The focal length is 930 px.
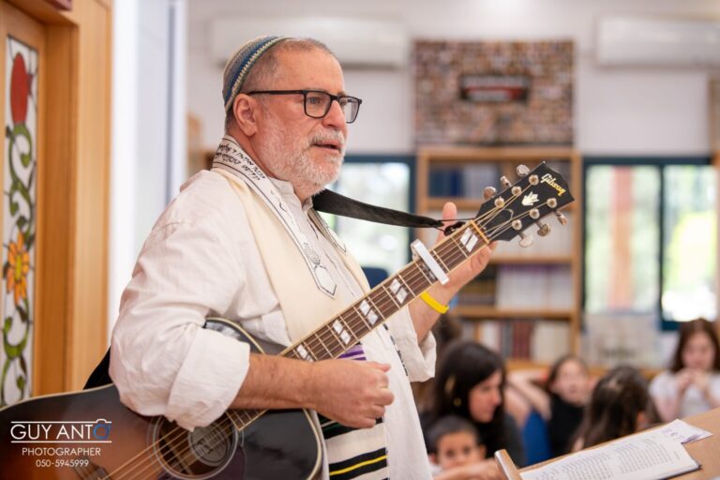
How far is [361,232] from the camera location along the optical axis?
6.61 metres

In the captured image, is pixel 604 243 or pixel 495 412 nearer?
pixel 495 412

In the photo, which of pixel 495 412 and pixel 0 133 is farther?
pixel 495 412

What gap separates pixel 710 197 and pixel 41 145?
5133 millimetres

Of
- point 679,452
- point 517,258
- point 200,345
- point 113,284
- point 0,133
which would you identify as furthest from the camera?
point 517,258

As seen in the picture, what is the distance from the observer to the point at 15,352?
97.8 inches

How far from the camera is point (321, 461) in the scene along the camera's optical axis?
4.83 ft

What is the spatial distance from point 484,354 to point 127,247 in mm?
1340

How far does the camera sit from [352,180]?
660cm

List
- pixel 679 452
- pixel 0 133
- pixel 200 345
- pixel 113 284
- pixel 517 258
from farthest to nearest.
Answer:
pixel 517 258
pixel 113 284
pixel 0 133
pixel 679 452
pixel 200 345

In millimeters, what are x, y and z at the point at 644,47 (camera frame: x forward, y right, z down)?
(6344, 1948, -1319)

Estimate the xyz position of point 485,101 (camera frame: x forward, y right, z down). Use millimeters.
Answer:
(6383, 862, -953)

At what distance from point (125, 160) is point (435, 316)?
1.55m

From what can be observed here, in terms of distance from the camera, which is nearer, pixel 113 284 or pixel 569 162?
pixel 113 284

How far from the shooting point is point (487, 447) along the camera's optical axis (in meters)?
3.35

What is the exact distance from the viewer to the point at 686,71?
21.1 feet

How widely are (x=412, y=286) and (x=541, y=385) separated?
353cm

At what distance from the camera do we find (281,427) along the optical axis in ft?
4.83

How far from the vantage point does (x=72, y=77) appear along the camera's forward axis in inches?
104

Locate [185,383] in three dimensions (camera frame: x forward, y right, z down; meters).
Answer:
(1.37, -0.26, 0.21)

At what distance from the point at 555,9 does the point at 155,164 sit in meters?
3.71

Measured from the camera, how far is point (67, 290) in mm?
2648

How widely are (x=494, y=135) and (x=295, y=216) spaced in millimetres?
4749
